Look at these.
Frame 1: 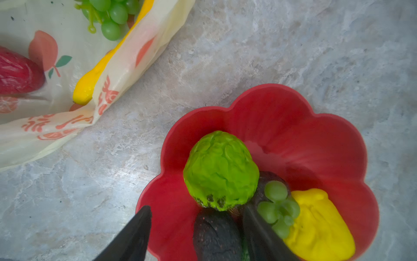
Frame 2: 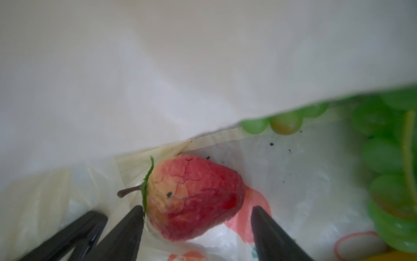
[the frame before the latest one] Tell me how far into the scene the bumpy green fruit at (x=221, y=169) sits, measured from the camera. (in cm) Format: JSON {"answer_cm": 12.3}
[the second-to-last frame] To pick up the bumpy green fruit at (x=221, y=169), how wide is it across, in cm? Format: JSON {"answer_cm": 6.8}
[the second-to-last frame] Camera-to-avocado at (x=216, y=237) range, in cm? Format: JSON {"answer_cm": 15.5}
